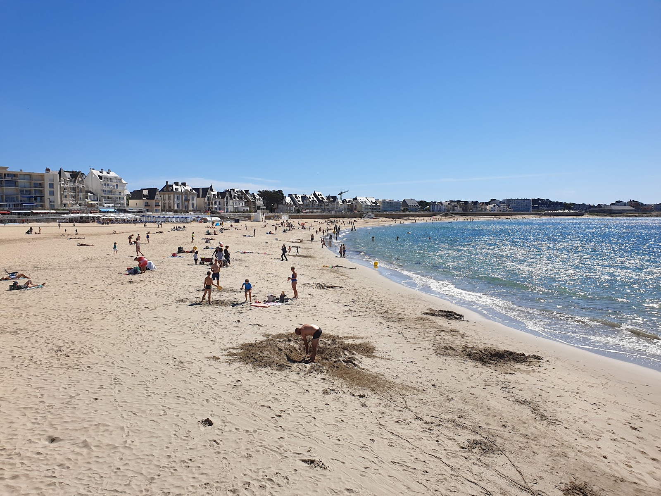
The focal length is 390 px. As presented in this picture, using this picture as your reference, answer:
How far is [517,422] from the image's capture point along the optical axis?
7.11 meters

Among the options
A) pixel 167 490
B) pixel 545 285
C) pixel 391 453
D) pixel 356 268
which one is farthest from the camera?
pixel 356 268

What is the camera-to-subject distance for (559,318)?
52.2 ft

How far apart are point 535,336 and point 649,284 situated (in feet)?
55.9

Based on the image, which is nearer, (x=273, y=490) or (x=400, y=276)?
(x=273, y=490)

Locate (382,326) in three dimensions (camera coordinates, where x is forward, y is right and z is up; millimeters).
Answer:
(12914, 1714, -2601)

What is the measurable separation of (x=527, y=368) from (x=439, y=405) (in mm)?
3745

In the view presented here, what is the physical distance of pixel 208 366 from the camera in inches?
341

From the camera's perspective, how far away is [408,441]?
625 centimetres

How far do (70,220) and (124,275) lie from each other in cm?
6278

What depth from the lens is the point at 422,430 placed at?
658 cm

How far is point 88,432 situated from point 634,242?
257ft

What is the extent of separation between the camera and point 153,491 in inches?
187

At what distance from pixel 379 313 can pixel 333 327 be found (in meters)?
3.11

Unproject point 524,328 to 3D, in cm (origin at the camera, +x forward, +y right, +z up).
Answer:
(1414, 702, -291)

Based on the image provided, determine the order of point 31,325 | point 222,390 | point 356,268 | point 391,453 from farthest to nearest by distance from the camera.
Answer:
point 356,268
point 31,325
point 222,390
point 391,453

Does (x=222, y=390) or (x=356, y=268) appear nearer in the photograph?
(x=222, y=390)

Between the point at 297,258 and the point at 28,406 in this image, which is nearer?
the point at 28,406

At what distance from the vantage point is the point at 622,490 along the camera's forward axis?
18.0 feet

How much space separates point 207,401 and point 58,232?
51.9 m

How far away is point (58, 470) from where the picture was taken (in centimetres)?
500

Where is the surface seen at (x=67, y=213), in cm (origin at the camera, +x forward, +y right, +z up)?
(7744, -5220, 684)

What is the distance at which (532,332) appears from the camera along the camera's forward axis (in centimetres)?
1370
